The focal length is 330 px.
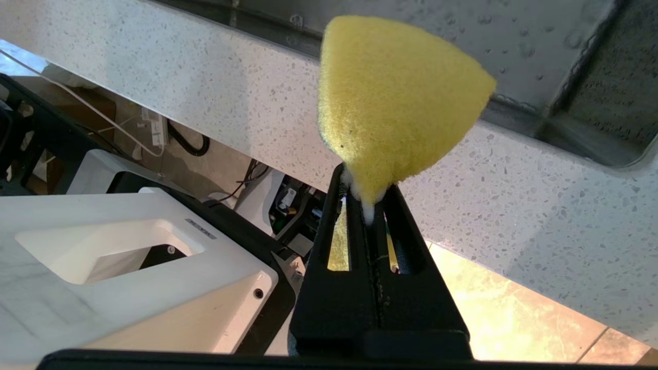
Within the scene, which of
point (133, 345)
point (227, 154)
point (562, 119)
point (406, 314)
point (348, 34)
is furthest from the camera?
point (227, 154)

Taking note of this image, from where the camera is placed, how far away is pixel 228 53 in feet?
1.01

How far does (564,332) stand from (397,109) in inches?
54.96

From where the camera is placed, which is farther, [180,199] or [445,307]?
[180,199]

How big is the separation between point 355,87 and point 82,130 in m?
0.50

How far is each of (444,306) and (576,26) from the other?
44.7cm

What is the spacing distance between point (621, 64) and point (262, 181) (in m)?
1.04

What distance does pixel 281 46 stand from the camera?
0.29 metres

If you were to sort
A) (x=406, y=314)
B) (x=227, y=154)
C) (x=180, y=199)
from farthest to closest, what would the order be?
(x=227, y=154) → (x=180, y=199) → (x=406, y=314)

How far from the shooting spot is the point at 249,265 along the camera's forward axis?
14.81 inches

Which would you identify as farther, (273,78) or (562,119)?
(562,119)

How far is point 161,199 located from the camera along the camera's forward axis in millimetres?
407

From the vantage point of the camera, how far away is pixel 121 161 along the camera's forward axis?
0.44 meters

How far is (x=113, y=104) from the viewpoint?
4.941 ft

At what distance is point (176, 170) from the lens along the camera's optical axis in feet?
5.28

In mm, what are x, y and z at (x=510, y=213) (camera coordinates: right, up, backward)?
(137, -20, -250)

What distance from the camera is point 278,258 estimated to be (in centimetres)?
44.7

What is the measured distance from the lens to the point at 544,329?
3.797 ft

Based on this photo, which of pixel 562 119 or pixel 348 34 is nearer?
pixel 348 34

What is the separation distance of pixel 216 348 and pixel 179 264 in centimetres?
14.0

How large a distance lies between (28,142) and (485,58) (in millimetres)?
632

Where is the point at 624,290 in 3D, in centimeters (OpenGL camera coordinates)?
(21.2, -7.4, -23.6)

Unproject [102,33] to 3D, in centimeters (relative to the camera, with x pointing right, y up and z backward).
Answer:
(-24.7, 16.7, -35.7)
